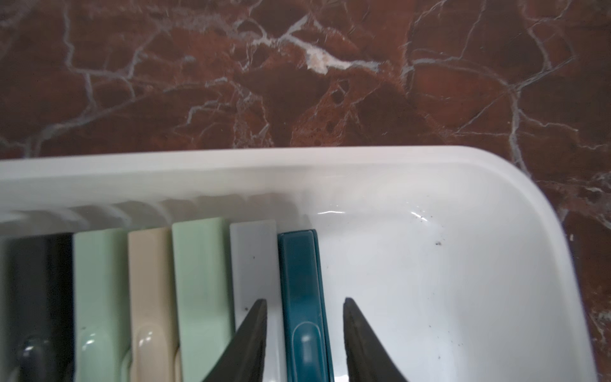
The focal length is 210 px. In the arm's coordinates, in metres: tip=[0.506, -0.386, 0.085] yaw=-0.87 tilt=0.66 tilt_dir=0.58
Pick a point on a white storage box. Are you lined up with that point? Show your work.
White storage box: pixel (444, 250)
Spot straight below the gripper: (299, 291)
Gap right in the image ~ 0.113 m
Gap up in the image ~ 0.019 m
Image right, in the arm's axes = (cos(yaw), sin(yaw)) = (cos(-0.87), sin(-0.87)) = (0.645, -0.764)
Image up, in the arm's axes = (-sin(yaw), cos(yaw)) = (0.764, 0.645)
Move = gap right * image right + gap up * image up = 0.113 * (0.645, -0.764) + 0.019 * (0.764, 0.645) = (0.087, -0.074) m
New position = tip + move = (0.506, -0.386) + (0.087, -0.074) = (0.593, -0.460) m
Distance to move = sqrt(0.087**2 + (-0.074)**2) = 0.114 m
Lined up (within 0.02 m)? 0.114 >= 0.02, so no
